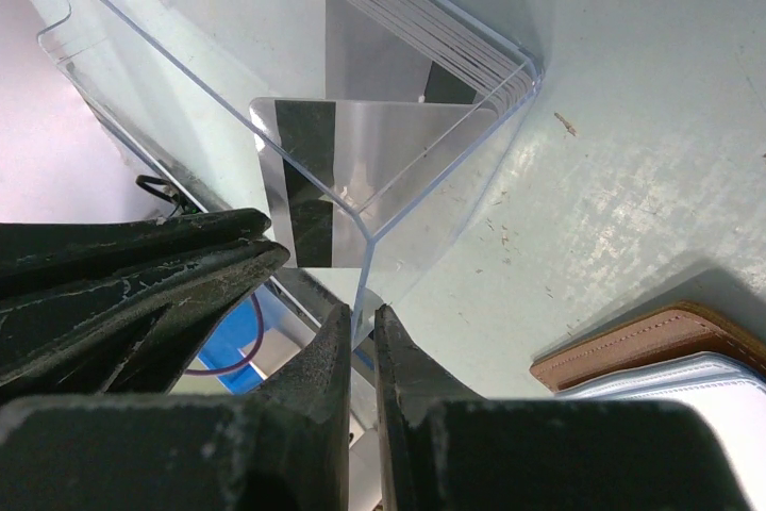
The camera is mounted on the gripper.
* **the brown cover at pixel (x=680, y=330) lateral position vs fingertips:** right: 8.5 cm
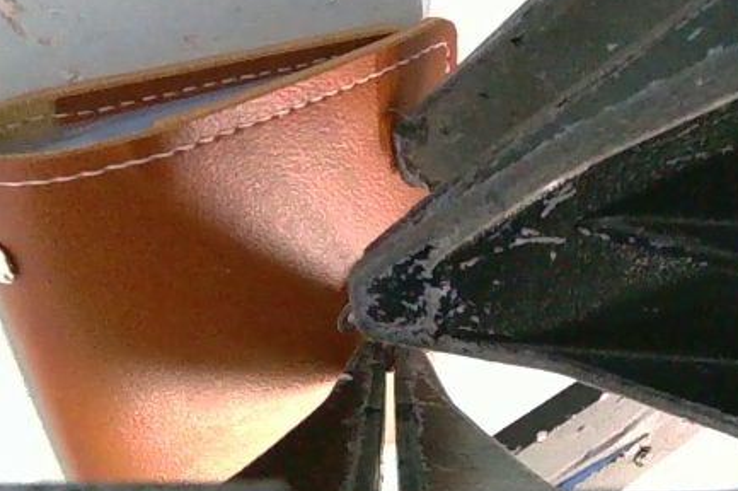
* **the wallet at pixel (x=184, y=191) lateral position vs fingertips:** left: 2.8 cm
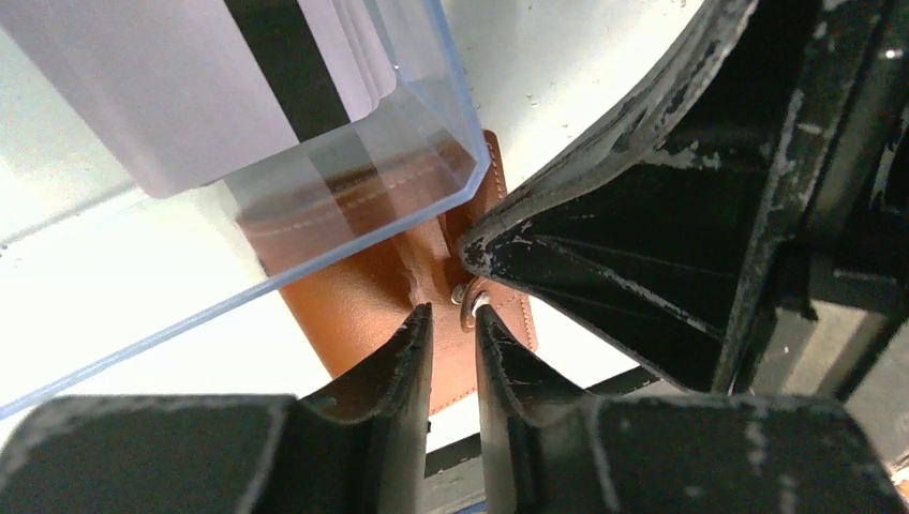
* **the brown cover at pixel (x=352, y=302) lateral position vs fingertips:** left: 3.3 cm
